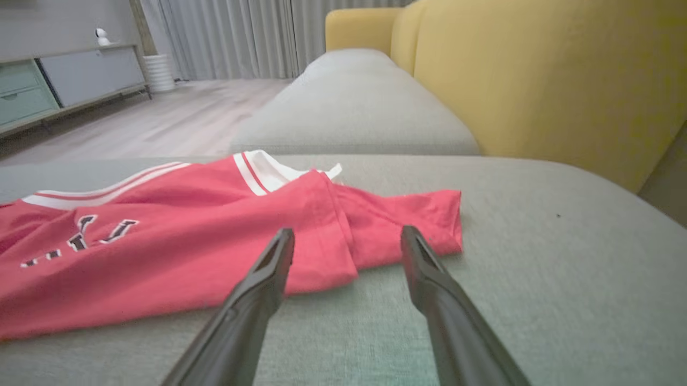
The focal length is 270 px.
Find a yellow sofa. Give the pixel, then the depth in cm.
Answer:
(537, 80), 44.4 cm

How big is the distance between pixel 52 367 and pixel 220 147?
4.789 feet

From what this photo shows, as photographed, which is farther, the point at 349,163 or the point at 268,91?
the point at 268,91

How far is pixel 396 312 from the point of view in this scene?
164 millimetres

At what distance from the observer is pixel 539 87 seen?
0.444 meters

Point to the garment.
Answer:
(161, 241)

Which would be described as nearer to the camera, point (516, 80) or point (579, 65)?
point (579, 65)

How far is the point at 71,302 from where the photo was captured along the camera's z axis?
153 millimetres

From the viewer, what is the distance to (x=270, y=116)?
24.78 inches

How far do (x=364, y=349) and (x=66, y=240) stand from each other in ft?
0.857

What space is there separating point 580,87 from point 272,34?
359.1 cm

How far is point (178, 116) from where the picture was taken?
6.564 ft

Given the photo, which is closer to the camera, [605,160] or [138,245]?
[138,245]

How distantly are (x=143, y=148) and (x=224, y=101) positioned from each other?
1.122 meters

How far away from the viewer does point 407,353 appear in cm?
14.5

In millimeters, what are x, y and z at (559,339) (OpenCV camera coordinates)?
(126, 73, 150)

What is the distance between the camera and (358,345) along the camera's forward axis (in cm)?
14.8

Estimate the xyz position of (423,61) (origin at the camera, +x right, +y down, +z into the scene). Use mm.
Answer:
(360, -695, 1186)

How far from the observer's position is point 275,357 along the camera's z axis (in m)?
0.143
